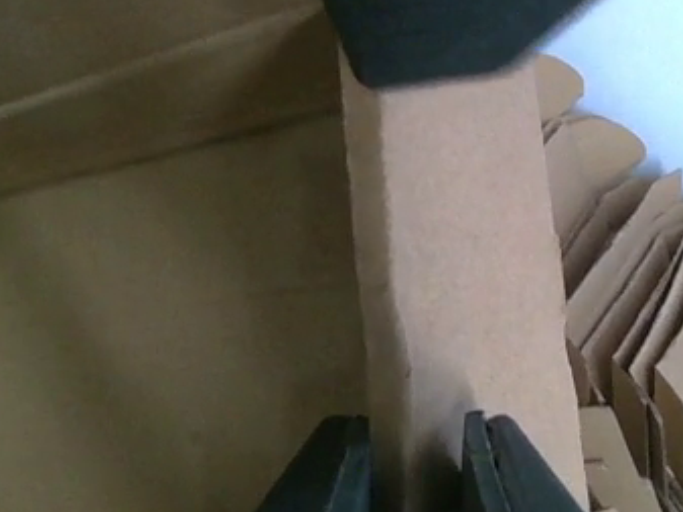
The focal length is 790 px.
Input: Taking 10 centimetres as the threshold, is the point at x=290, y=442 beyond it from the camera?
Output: yes
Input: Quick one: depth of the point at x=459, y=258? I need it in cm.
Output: 10.7 centimetres
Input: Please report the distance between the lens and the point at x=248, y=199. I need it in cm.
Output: 18.7 centimetres
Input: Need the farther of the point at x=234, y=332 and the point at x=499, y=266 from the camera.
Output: the point at x=234, y=332
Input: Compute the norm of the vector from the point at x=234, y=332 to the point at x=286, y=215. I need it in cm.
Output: 3.1 centimetres
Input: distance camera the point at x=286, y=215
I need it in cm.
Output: 18.1 centimetres
